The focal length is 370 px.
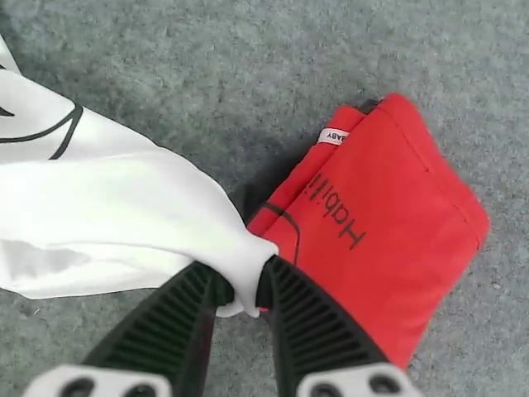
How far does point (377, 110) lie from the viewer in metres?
0.254

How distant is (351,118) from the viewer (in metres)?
0.254

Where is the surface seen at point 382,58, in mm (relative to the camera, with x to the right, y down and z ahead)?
(92, -118, 313)

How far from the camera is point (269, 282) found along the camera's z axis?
0.388ft

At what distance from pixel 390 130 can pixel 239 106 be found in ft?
0.359

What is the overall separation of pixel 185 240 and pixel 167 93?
0.543 ft

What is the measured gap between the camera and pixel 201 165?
26.6 centimetres

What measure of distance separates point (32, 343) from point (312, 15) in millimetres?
304

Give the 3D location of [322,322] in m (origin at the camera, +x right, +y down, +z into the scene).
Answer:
(0.013, 0.032, 0.095)

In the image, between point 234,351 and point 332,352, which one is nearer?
point 332,352

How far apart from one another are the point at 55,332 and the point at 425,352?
11.40 inches

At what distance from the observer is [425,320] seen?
0.913ft

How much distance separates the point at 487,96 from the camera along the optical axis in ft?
1.141

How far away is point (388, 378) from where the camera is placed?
75mm

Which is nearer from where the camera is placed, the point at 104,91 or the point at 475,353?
the point at 104,91

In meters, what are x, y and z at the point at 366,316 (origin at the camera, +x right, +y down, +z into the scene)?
(0.066, 0.083, 0.264)

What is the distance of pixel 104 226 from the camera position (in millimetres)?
128

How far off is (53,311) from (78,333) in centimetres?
2.1

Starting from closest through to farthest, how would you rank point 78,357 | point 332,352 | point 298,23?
1. point 332,352
2. point 78,357
3. point 298,23

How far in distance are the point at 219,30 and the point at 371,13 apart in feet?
0.428

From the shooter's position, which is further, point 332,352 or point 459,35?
point 459,35

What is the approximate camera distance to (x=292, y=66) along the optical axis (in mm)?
288

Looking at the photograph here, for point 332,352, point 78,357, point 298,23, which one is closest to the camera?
point 332,352
